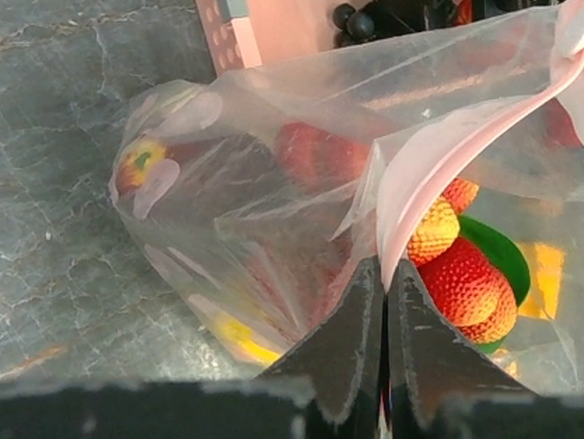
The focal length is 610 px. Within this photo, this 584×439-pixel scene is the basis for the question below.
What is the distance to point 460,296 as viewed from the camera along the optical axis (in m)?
0.241

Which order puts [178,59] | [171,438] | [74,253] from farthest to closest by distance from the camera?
[178,59]
[74,253]
[171,438]

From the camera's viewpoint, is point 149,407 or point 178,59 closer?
point 149,407

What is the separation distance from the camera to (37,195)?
367 mm

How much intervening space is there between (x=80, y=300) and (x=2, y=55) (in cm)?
14.3

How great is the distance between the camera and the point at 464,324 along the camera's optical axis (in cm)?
24.3

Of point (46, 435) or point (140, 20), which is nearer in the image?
point (46, 435)

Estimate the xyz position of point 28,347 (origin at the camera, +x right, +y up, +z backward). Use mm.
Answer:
(-142, -70, -365)

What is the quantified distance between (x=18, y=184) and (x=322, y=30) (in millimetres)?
222

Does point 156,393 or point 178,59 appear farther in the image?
point 178,59

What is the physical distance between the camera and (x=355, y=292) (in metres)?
0.116

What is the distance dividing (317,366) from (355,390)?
1.1cm

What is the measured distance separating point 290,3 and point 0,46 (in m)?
0.182

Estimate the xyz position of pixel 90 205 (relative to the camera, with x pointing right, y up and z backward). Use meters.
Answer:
(-0.116, 0.009, -0.379)

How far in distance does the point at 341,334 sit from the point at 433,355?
1.6 centimetres

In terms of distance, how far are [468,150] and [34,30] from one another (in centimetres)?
31.3

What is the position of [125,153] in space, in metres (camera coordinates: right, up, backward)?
(-0.092, 0.038, -0.361)

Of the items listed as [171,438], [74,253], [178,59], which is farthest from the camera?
[178,59]

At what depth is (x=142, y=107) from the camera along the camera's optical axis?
0.386 m

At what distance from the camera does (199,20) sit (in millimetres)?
406

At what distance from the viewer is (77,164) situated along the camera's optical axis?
37.6 centimetres

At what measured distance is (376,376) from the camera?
0.079 metres

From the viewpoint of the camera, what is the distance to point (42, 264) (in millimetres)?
368
